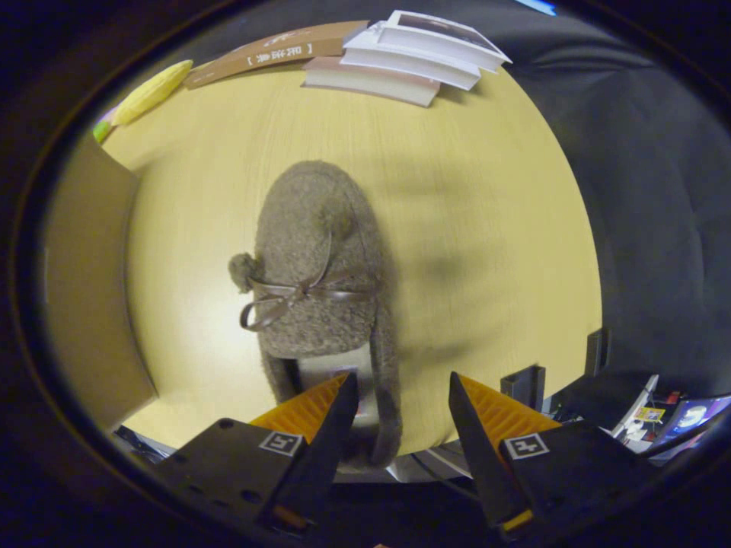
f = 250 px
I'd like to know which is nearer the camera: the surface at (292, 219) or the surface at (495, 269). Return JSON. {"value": "surface at (292, 219)"}
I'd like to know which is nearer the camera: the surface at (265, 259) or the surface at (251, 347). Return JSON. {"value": "surface at (265, 259)"}
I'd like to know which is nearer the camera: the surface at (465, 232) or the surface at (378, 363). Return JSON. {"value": "surface at (378, 363)"}
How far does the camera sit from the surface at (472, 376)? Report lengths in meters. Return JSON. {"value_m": 0.21}
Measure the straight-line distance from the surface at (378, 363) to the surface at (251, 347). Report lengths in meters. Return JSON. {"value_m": 0.12}
